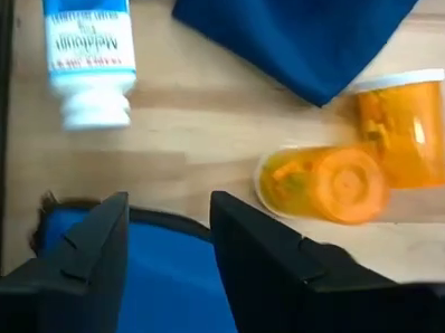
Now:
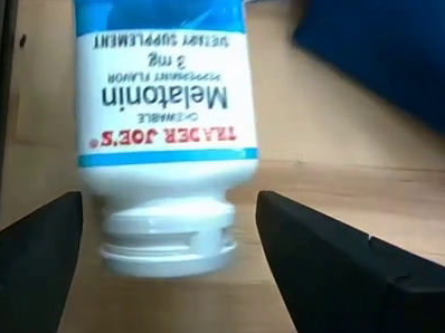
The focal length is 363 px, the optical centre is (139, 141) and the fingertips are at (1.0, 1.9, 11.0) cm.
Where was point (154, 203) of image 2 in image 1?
[83, 94]
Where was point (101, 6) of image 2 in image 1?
[55, 1]
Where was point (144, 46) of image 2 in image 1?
[76, 20]
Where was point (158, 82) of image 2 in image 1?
[82, 37]
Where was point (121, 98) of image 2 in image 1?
[65, 45]
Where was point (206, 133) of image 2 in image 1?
[106, 60]
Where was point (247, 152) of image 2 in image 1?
[129, 71]
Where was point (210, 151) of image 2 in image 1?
[109, 69]
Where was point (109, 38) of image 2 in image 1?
[59, 16]
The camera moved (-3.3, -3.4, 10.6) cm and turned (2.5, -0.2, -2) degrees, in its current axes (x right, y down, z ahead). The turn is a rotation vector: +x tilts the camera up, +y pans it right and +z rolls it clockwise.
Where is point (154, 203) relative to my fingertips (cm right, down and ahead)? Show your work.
Match in image 1: (83, 94)
Lens distortion: small
With the camera's turn undone = (83, 94) rotated by (-2.5, 0.2, 2) degrees = (86, 108)
Parallax in y = 108 - 203 = -95 px
Pixels from centre = 108 - 141 = -33 px
Depth = (focal length * move down - pixels from centre * move ahead) / parallax = (363 * (-3.4) - (-33) * 10.6) / (-95) = (-1234.2 - (-349.8)) / (-95) = -884.4 / (-95) = 9.3 cm
Right of the camera = (x - centre x) * depth / focal length = (154 - 139) * 9.3 / 363 = 0.4 cm
Down from the camera = (y - centre y) * depth / focal length = (203 - 141) * 9.3 / 363 = 1.6 cm
From the fingertips = (right, down, depth) - fingertips = (0.4, 1.6, 9.3) - (1.0, 1.9, 11.0) = (-0.6, -0.3, -1.7) cm
If I closed now, would that point be between the fingertips? yes
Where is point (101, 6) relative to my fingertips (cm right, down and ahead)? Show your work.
Match in image 1: (55, 1)
Lens distortion: small, but the parallax is too slight for a reliable depth
Depth by eye: about 9.1 cm
Right of the camera = (x - centre x) * depth / focal length = (101 - 139) * 9.1 / 363 = -1.0 cm
Down from the camera = (y - centre y) * depth / focal length = (6 - 141) * 9.1 / 363 = -3.4 cm
From the fingertips = (right, down, depth) - fingertips = (-1.0, -3.4, 9.1) - (1.0, 1.9, 11.0) = (-2.0, -5.3, -1.9) cm
If I closed now, would that point be between the fingertips? no
